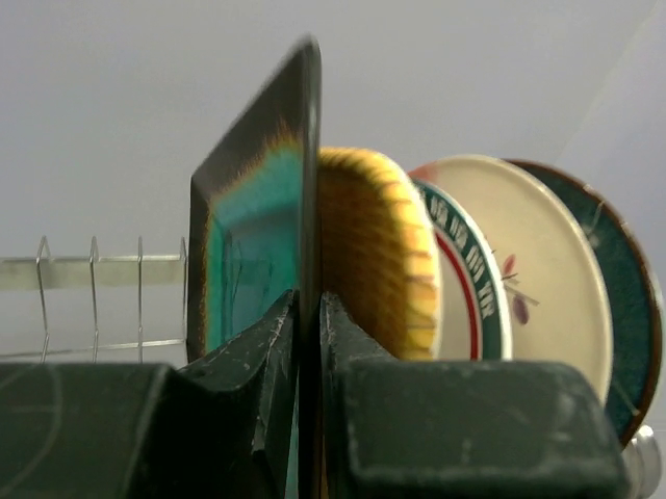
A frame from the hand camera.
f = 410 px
<question>Guess how far the surface at (130,320) is from the lens. Give it in metres. Just the number.</question>
<answer>0.493</answer>
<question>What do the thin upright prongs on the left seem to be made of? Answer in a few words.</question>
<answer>Metal wire</answer>
<question>How far off is the yellow woven plate located at (369,250) from whoever took this picture, in metres? Just the number.</question>
<answer>0.145</answer>
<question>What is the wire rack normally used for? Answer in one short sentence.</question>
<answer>It is used to hold dishes upright, usually while they dry.</answer>
<question>I need to know which is nearer the camera, the surface at (190,126) or the green-rimmed plate located at (463,260).</question>
<answer>green-rimmed plate located at (463,260)</answer>
<question>For the surface at (368,304) and the surface at (495,140), whose distance to the camera is larger?</question>
<answer>surface at (495,140)</answer>
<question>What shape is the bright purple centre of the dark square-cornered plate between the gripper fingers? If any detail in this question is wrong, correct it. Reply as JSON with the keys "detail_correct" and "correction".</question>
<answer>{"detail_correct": false, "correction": "The centre of that plate is teal, not bright purple."}</answer>
